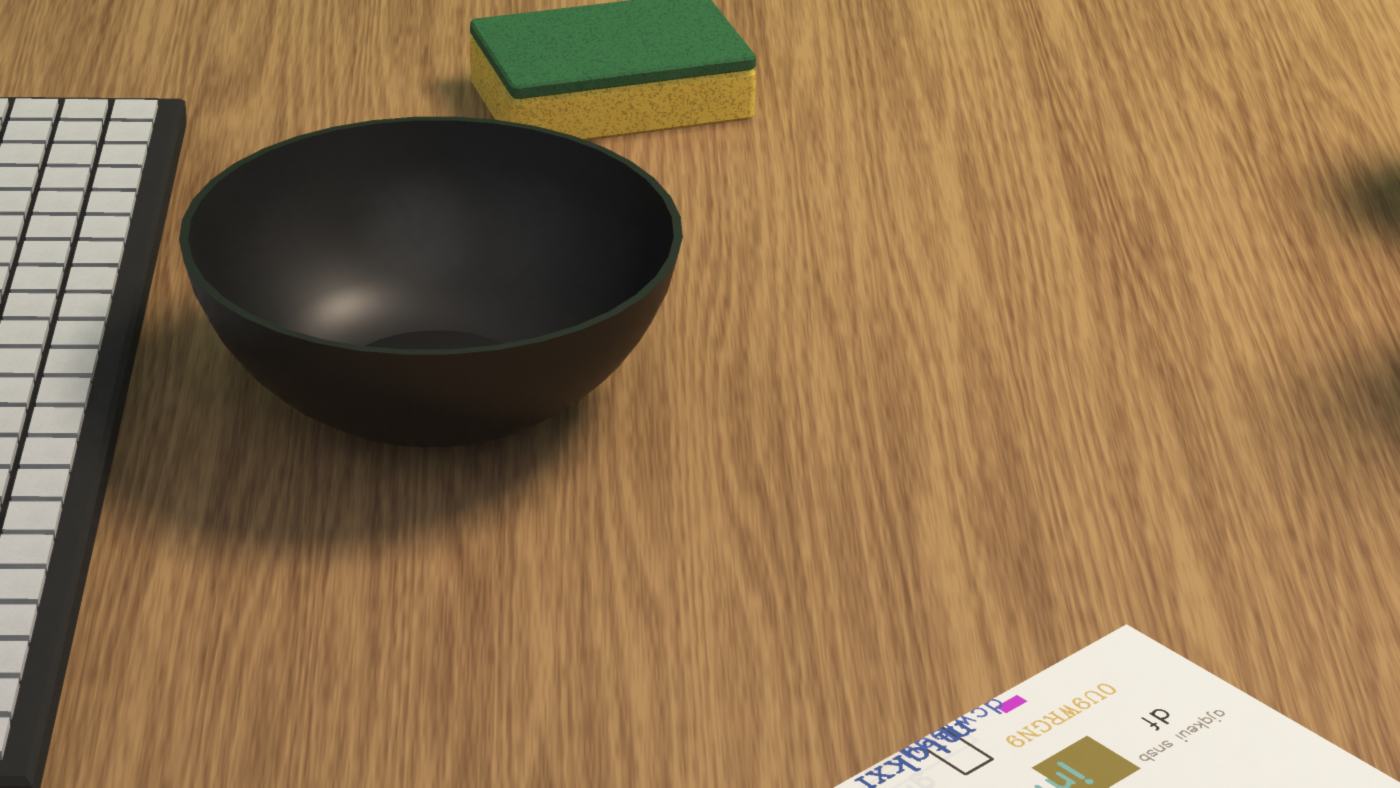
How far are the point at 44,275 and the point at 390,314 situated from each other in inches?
4.78

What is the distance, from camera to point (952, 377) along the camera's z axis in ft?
3.95

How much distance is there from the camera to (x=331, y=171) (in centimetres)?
121.9

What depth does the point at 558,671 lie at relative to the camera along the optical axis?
1.05 metres

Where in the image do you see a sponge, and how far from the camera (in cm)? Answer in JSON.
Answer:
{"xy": [614, 67], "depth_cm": 134.4}

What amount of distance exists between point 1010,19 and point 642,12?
168 mm

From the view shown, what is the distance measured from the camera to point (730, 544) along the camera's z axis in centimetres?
111.0

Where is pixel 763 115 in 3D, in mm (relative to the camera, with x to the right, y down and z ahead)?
(25, -110, 1374)

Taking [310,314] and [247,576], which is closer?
[247,576]

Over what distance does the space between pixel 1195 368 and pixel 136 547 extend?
1.223ft

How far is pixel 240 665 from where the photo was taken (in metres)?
1.05

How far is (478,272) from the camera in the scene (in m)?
1.23

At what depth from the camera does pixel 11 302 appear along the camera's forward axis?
3.931ft

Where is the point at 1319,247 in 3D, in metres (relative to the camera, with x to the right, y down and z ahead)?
(0.230, -0.054, 1.291)

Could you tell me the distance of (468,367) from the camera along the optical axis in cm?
109.1

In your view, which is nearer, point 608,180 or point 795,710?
point 795,710

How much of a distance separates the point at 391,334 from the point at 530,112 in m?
0.16
